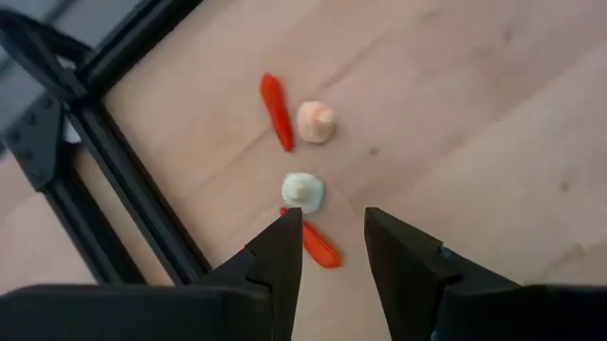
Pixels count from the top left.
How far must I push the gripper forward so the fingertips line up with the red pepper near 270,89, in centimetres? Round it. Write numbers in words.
Thirteen centimetres.

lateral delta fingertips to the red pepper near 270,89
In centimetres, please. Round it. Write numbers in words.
Four centimetres left.

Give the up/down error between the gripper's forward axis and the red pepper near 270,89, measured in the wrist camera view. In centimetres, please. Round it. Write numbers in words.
Four centimetres up.

